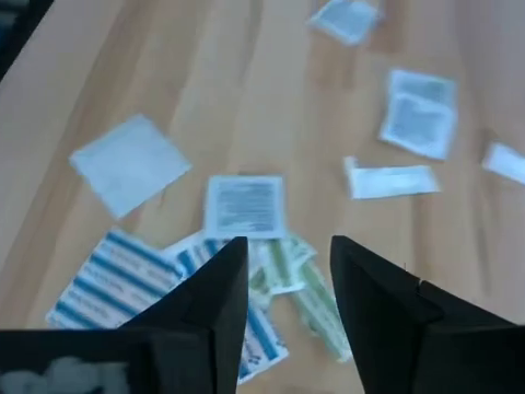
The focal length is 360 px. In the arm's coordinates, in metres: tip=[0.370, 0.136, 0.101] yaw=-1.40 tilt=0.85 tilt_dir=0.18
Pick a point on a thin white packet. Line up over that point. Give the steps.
Thin white packet: at (524, 170)
Spot straight below the gripper: (284, 318)
Error right in the picture ~ 0.179 m
Error up in the picture ~ 0.104 m
Picture right, in the arm's axes = (cos(yaw), sin(yaw)) = (cos(-1.40), sin(-1.40)) = (0.170, -0.985)
Picture up, in the arm's axes = (-sin(yaw), cos(yaw)) = (0.985, 0.170)
Move = error right * picture right + error up * picture up = 0.179 * (0.170, -0.985) + 0.104 * (0.985, 0.170) = (0.133, -0.159) m
New position = tip + move = (0.370, 0.136) + (0.133, -0.159) = (0.503, -0.023) m
Distance to move = sqrt(0.133**2 + (-0.159)**2) = 0.207 m
Already lined up (within 0.02 m)? 0.207 >= 0.02, so no
